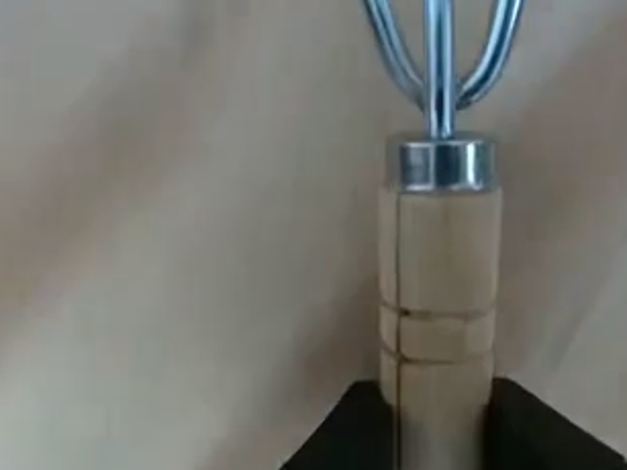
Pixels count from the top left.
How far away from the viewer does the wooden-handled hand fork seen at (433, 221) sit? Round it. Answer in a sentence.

The distance from the camera to the wooden-handled hand fork seen at (433, 221) is 8 cm.

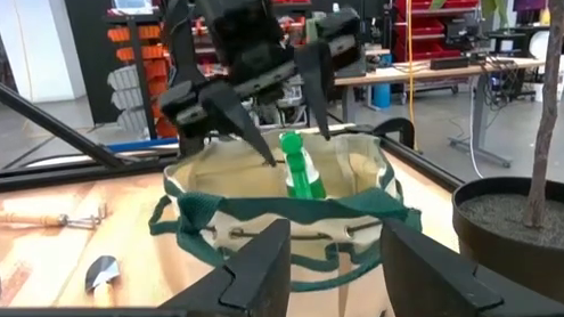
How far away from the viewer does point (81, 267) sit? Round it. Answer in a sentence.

The distance from the camera to point (81, 267) is 42 cm.

